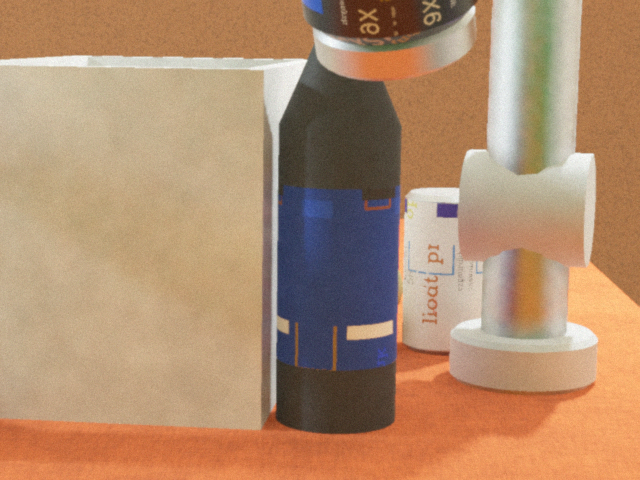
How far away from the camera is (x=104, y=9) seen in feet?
11.084

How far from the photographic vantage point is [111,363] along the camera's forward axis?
870 millimetres

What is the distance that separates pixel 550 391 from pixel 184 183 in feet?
0.965

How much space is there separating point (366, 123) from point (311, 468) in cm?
20.5

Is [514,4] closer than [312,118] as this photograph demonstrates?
No

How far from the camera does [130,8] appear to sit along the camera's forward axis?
337.5 centimetres

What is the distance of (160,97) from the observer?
2.765 feet

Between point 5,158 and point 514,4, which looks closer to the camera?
point 5,158

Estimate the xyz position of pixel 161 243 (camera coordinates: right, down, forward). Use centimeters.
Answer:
(-9.6, 0.2, 85.6)

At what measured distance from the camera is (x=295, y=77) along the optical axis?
0.979 metres

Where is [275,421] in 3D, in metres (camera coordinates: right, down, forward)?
(-0.028, 0.114, 0.885)

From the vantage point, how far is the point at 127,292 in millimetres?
862

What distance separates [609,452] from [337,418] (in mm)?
163

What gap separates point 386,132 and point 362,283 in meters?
0.092

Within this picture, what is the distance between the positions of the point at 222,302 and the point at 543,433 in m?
0.213

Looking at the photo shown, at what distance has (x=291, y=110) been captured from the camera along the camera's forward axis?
33.52 inches

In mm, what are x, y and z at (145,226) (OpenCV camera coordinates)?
(-106, -8, 855)

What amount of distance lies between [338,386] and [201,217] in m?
0.132

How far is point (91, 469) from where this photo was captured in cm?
78.4

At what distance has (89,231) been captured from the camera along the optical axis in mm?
860
